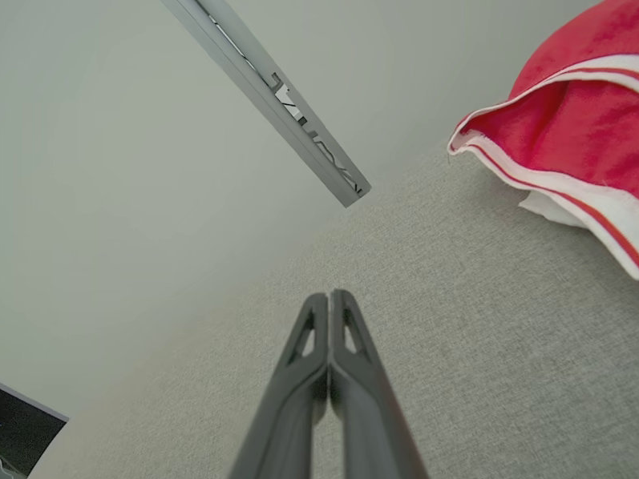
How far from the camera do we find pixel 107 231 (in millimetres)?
730

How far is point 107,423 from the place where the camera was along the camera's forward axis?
468 mm

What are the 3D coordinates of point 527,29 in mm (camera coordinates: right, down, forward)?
(312, -317, 577)

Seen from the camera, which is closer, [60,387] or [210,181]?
[210,181]

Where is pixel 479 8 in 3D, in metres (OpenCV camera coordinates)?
(0.234, -0.339, 0.563)

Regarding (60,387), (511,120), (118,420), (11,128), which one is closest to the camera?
(511,120)

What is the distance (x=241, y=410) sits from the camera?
291 millimetres

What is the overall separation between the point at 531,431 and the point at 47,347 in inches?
40.09

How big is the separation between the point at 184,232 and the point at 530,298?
25.86 inches

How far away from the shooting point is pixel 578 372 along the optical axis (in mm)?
159

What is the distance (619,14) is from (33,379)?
1207mm

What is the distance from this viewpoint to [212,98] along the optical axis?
613 mm

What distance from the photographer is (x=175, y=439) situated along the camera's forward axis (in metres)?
0.328

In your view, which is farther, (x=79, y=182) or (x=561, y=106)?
(x=79, y=182)

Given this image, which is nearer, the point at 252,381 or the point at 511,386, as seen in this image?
the point at 511,386

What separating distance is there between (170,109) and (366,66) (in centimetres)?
31.2

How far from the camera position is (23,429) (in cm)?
135.9

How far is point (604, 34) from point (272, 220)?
0.600m

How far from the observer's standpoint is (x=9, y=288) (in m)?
0.782

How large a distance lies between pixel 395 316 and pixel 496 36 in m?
0.538

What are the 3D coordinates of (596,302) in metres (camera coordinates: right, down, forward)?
(0.124, 0.028, 0.173)

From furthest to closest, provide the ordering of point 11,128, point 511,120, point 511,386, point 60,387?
point 60,387
point 11,128
point 511,120
point 511,386

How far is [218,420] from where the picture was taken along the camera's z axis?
30.3cm
